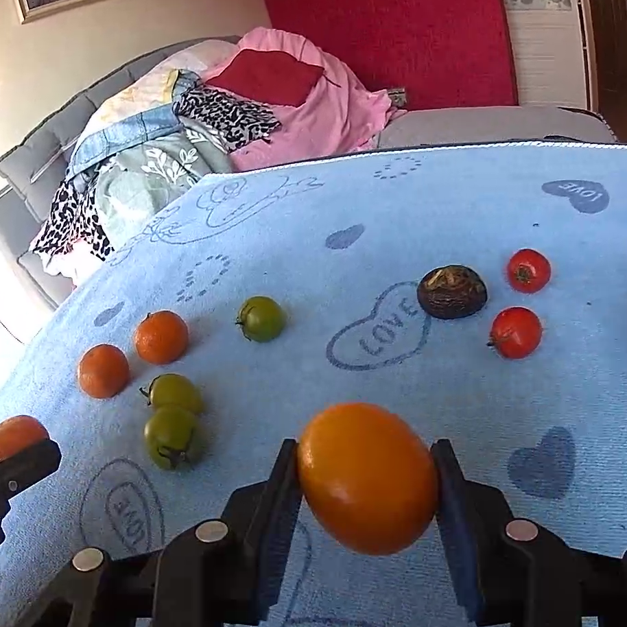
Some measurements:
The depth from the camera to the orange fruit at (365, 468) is 10 cm.
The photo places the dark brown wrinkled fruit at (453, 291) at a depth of 24 cm.
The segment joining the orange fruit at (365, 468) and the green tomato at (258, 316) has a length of 18 cm.
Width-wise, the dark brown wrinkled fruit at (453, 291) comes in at 4 cm.
